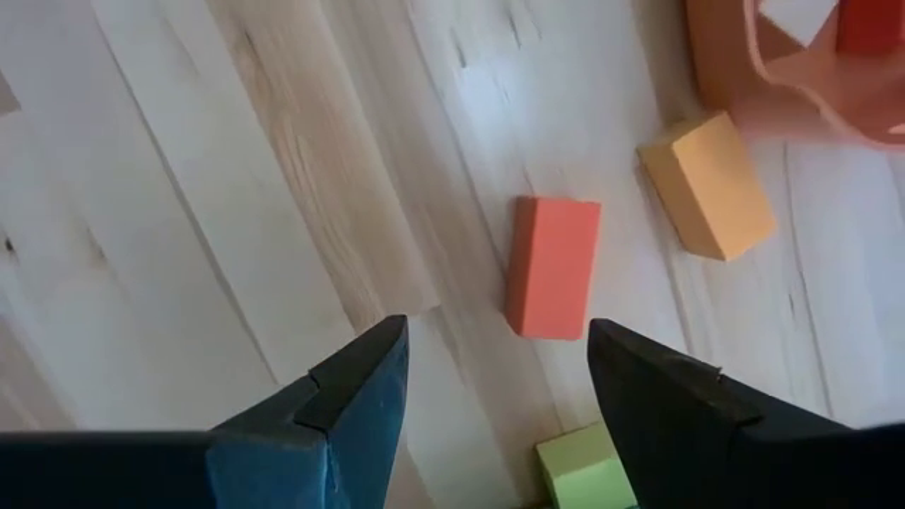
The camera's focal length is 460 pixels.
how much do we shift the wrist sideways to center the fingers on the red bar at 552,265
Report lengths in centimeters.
2.9 cm right
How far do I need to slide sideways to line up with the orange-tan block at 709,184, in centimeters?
9.7 cm right
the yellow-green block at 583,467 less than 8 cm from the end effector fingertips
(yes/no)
no
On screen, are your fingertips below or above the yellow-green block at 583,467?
above
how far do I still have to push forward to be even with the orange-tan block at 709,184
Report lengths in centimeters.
9.9 cm
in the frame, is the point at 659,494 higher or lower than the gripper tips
lower
